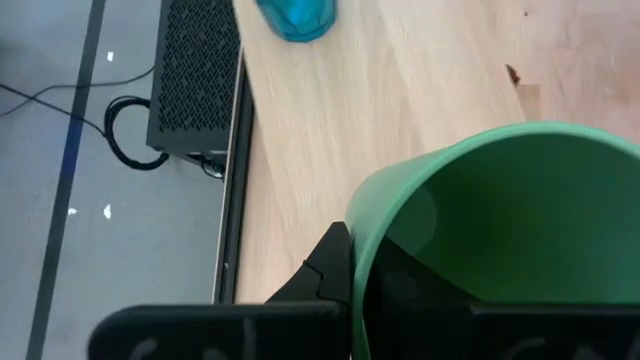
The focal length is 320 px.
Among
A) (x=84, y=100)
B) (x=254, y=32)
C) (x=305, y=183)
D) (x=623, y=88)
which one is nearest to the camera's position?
(x=305, y=183)

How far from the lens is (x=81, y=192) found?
1427mm

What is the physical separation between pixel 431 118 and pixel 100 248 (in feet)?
5.112

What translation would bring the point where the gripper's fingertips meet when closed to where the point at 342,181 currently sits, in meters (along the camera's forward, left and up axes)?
(0.135, -0.005, 0.020)

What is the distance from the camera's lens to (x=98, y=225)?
1.387 meters

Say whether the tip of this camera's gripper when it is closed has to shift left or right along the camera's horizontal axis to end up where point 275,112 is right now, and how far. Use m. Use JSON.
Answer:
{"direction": "left", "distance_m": 0.048}

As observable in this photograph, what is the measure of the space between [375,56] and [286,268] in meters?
0.256

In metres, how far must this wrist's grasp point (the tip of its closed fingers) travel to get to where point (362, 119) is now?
0.158

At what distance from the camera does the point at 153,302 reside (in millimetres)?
1286

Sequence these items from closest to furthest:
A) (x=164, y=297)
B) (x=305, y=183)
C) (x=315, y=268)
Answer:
1. (x=315, y=268)
2. (x=305, y=183)
3. (x=164, y=297)

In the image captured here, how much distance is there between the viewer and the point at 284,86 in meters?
0.262

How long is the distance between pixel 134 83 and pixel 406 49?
158.2cm

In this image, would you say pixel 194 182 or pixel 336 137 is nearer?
pixel 336 137

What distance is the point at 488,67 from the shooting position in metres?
0.243

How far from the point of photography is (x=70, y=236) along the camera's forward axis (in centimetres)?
139.9

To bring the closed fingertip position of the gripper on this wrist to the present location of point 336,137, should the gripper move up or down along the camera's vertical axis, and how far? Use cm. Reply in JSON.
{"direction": "up", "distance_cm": 5.4}

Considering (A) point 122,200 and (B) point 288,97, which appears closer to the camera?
(B) point 288,97

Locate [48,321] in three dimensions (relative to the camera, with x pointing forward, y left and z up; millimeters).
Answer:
(1347, 1153, -583)

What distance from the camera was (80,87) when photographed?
1523 mm

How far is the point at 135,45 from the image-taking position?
4.977 feet

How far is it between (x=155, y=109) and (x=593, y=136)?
2.784ft

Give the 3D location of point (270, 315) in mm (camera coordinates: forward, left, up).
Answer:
(35, 6, -14)

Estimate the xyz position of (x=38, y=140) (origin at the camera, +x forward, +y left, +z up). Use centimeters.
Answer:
(150.5, 133.6, 20.0)

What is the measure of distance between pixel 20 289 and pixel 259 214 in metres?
1.636

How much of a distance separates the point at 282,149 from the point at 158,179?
1307 mm

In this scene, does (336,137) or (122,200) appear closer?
(336,137)

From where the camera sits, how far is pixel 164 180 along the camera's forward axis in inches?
54.00
